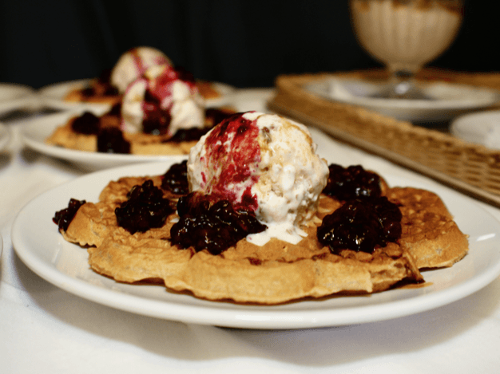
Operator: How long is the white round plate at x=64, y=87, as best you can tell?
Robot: About 8.4 in.
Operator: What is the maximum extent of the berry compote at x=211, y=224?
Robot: About 1.6 in.
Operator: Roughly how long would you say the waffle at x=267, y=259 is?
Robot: About 6.8 in.
